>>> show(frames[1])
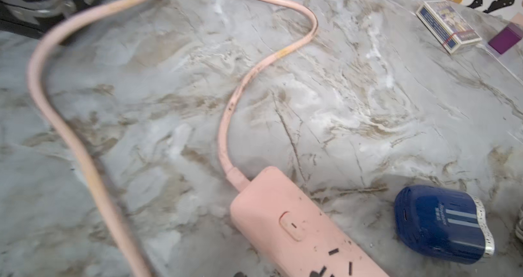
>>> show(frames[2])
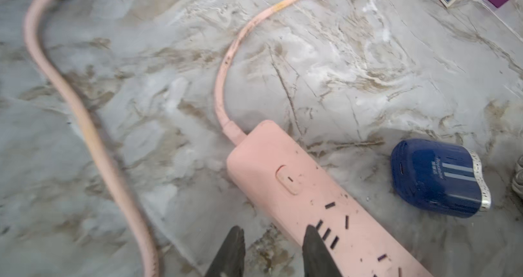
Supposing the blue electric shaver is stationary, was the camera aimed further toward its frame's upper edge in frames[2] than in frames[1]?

no

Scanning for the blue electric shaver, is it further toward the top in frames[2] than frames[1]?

yes

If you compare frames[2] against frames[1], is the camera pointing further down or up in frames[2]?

down

